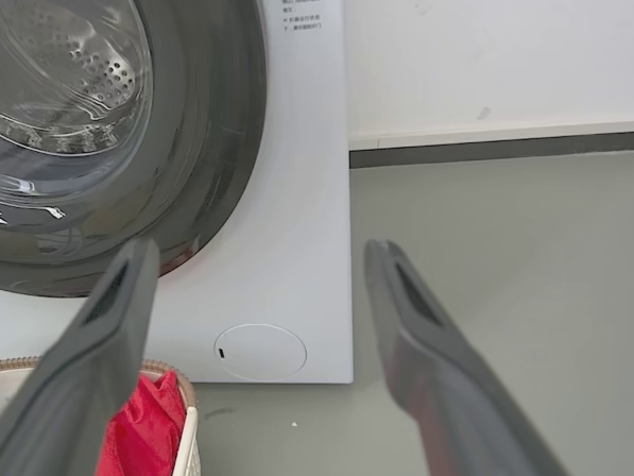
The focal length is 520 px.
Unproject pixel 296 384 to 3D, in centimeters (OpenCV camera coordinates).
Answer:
(-2.9, 18.8, 68.6)

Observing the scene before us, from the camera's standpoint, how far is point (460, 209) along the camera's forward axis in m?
1.018

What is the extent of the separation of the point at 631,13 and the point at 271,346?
0.884 m

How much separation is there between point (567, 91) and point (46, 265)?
0.991 meters

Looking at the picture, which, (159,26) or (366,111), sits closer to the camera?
(159,26)

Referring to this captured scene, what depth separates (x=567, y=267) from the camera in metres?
0.879

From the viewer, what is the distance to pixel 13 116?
1.657 ft

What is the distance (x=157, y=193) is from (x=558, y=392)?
555mm

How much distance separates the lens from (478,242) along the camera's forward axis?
93.8 centimetres

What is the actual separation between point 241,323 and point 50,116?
30.9cm

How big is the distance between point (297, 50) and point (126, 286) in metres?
0.364

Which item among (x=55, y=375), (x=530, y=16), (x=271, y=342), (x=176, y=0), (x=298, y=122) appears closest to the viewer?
(x=55, y=375)

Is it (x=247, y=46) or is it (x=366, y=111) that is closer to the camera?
(x=247, y=46)

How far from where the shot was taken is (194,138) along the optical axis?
16.48 inches

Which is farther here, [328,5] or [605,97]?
[605,97]

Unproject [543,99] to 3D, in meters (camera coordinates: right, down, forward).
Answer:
(0.435, -0.272, 1.073)

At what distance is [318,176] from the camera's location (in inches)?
19.31

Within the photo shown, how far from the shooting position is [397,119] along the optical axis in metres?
1.096

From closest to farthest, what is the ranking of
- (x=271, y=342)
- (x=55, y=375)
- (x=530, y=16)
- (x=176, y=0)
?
(x=55, y=375) → (x=176, y=0) → (x=271, y=342) → (x=530, y=16)

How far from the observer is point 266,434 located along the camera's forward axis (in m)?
0.661

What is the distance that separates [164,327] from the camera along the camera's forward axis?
0.618 m

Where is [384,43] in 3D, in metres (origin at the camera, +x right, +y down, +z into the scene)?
(0.124, -0.369, 1.004)

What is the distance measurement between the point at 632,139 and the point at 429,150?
1.307 ft
